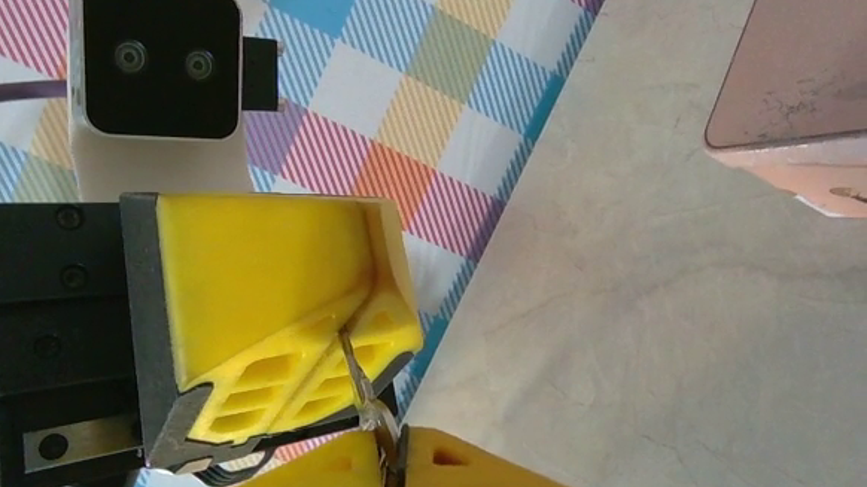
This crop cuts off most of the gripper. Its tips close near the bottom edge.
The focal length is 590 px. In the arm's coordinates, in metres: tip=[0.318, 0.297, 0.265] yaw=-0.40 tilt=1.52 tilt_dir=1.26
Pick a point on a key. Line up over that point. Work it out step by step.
Key: at (389, 468)
Where the gripper would land: below the image
Offset right in the image ≈ 0.011 m
Offset up in the image ≈ -0.011 m (as if seen from straight overhead; perspective puts the point's pixel above the landing spot)
Image right, in the arm's axes = (cos(yaw), sin(yaw)) = (cos(-0.40), sin(-0.40)) = (0.921, -0.389)
Image up, in the arm's axes = (-sin(yaw), cos(yaw)) = (0.389, 0.921)
Move = offset right * image right + offset up * image up = 0.011 * (0.921, -0.389) + (-0.011) * (0.389, 0.921) = (0.006, -0.014) m
Target = tip + move = (0.318, 0.297) + (0.006, -0.014) = (0.324, 0.283) m
Distance to move = sqrt(0.006^2 + (-0.014)^2) = 0.015 m
Lined up already (within 0.02 m)? 0.015 < 0.02, so yes
